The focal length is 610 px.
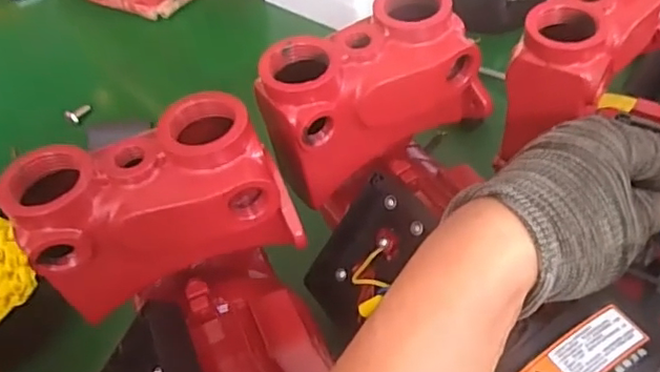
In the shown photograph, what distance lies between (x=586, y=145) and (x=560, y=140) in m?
0.013

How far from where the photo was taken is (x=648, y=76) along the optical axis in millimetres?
532

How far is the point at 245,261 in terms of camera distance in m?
0.388

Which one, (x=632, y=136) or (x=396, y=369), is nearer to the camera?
(x=396, y=369)

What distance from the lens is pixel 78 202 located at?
0.279 meters

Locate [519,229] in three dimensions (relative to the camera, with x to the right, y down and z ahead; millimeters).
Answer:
(76, 18, 235)

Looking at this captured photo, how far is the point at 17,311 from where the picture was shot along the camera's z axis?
1.387 ft

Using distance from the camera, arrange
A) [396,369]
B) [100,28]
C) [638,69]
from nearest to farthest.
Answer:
[396,369] < [638,69] < [100,28]

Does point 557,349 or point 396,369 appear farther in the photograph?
point 557,349

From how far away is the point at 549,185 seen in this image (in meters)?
0.249

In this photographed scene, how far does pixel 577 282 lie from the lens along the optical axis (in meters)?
0.248

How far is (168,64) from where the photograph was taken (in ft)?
2.425

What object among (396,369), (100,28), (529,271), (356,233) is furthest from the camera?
(100,28)

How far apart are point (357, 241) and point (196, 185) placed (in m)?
0.111

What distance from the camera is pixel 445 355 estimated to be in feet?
0.703

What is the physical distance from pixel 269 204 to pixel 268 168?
0.061 feet

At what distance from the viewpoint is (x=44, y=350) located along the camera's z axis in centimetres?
44.2

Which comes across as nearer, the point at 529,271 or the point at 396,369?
the point at 396,369

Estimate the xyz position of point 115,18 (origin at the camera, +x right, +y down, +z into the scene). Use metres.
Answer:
(-0.238, -0.187, 0.724)

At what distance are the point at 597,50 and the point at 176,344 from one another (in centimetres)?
25.6

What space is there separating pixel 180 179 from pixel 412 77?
0.428 feet

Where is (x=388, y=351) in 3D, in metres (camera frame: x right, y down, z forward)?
(0.022, 0.060, 0.215)

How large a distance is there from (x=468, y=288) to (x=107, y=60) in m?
0.664
